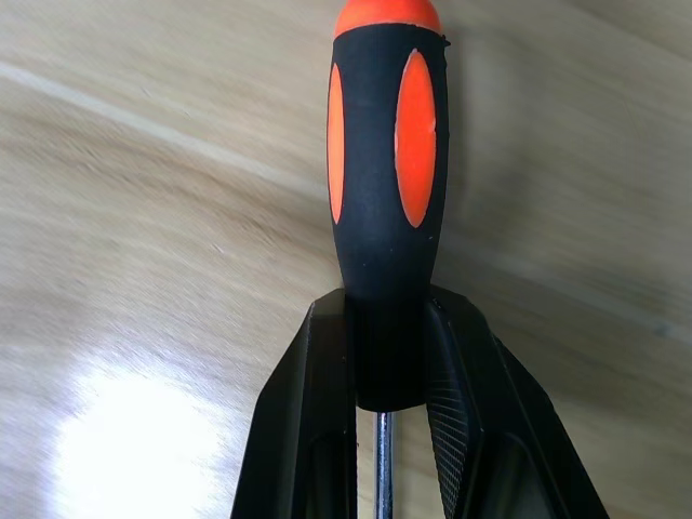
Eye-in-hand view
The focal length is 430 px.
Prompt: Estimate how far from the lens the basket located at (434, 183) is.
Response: I can't spot any basket.

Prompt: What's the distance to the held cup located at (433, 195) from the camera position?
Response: This photo doesn't show any held cup.

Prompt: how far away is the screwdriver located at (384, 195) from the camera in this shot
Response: 0.080m.

